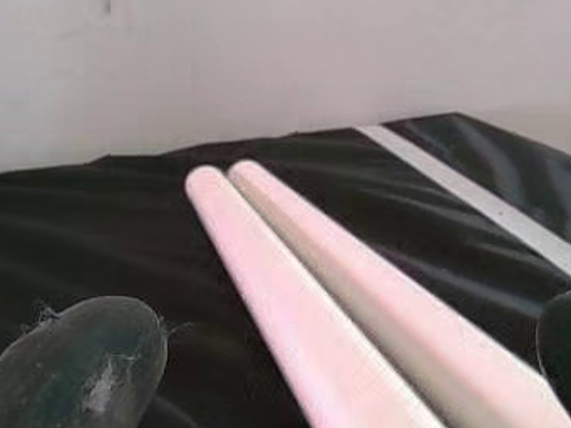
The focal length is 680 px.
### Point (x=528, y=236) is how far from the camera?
about 0.372 metres

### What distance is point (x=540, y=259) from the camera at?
about 0.346 metres

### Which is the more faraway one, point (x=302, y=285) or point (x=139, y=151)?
point (x=139, y=151)

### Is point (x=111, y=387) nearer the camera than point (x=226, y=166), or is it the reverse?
point (x=111, y=387)

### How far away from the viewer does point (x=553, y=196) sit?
about 0.432 metres

